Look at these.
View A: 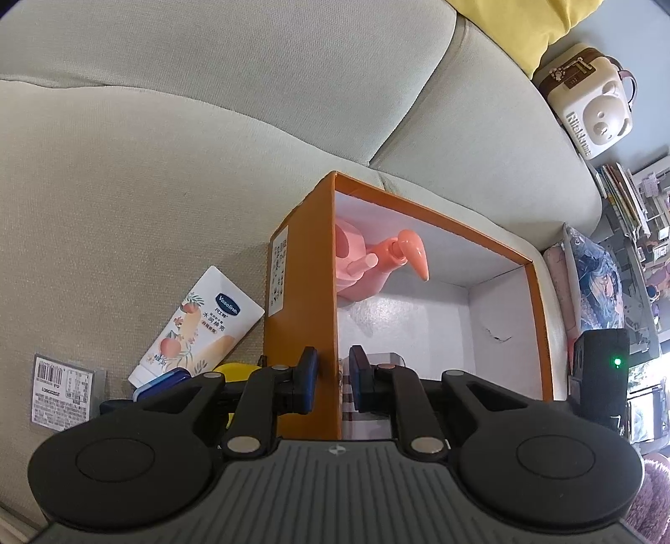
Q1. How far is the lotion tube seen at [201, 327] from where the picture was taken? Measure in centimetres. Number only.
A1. 19.8

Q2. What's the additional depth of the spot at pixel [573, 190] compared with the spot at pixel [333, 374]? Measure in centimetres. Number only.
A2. 49.4

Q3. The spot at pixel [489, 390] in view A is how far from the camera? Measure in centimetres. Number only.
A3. 8.0

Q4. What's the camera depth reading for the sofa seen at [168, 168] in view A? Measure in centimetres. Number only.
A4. 24.2

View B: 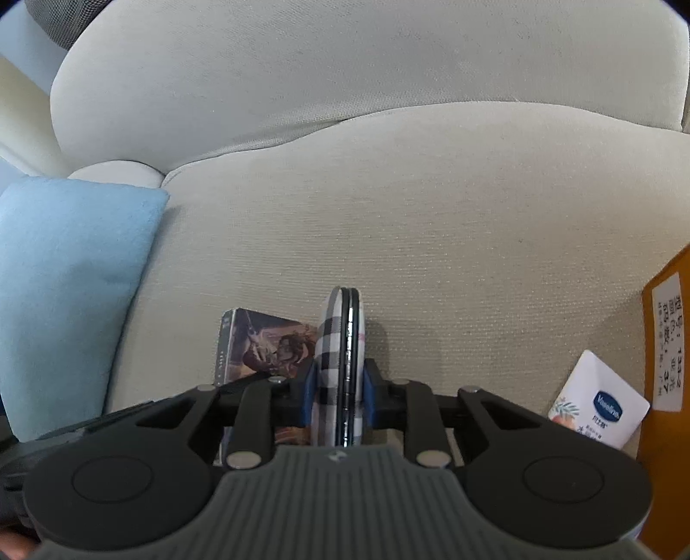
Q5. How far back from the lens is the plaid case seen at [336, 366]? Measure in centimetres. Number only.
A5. 12.4

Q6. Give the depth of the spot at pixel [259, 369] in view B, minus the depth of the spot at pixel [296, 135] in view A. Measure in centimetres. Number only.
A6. -23.4

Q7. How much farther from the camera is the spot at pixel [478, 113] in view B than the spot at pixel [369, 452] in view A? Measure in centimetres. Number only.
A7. 16.7

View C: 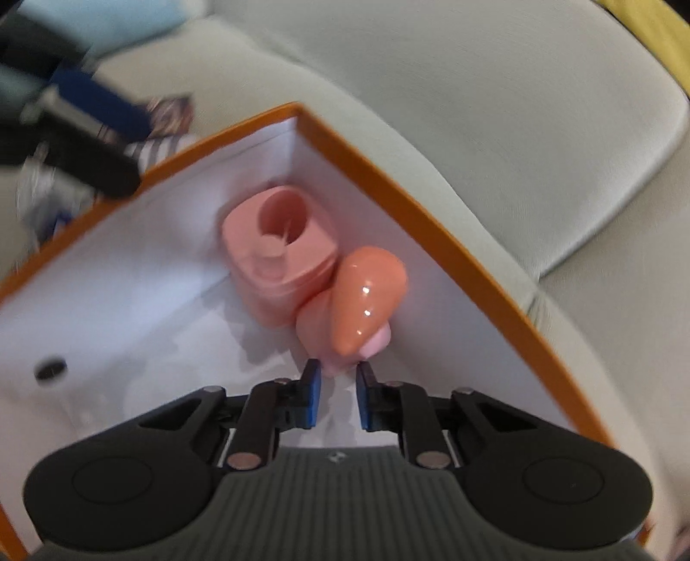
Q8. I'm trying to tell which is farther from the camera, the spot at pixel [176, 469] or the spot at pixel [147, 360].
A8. spot at pixel [147, 360]

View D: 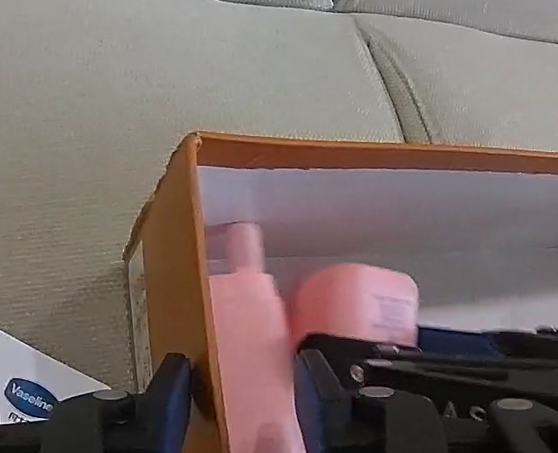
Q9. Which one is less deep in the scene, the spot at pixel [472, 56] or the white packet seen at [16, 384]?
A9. white packet seen at [16, 384]

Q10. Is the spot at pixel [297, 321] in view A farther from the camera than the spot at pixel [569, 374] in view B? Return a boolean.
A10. True

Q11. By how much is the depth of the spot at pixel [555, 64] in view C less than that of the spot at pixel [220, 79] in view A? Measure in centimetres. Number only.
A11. 11.2

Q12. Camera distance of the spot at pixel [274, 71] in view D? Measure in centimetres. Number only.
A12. 35.1

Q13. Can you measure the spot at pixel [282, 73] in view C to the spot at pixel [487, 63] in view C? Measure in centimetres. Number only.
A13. 24.0

